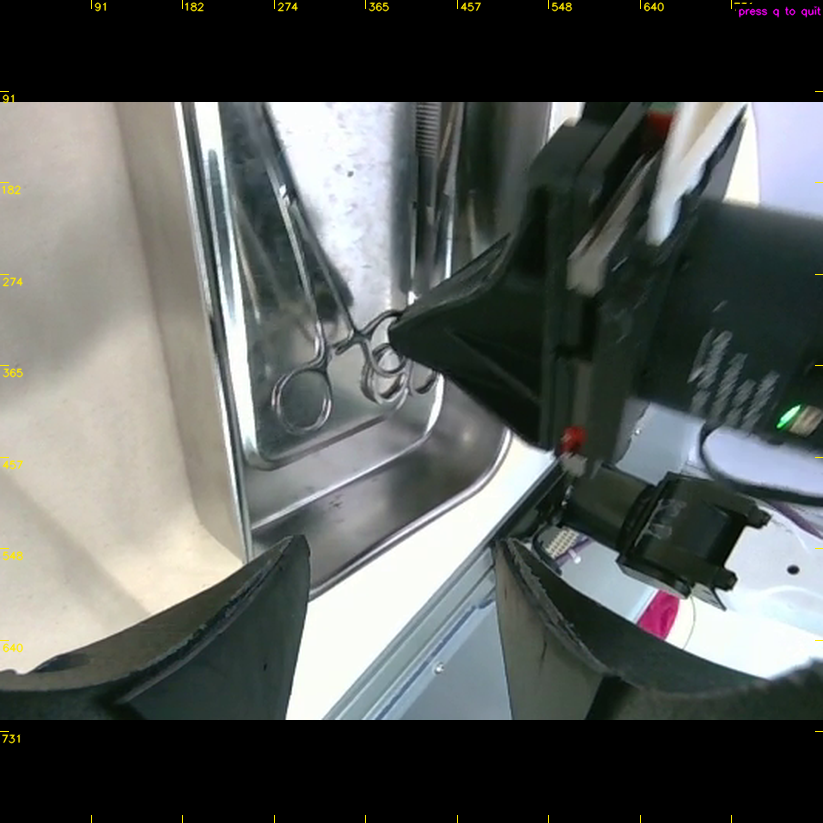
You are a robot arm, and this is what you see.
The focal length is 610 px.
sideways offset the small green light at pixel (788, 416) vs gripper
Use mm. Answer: Right 94 mm.
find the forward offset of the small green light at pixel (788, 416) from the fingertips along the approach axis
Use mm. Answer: ~26 mm.
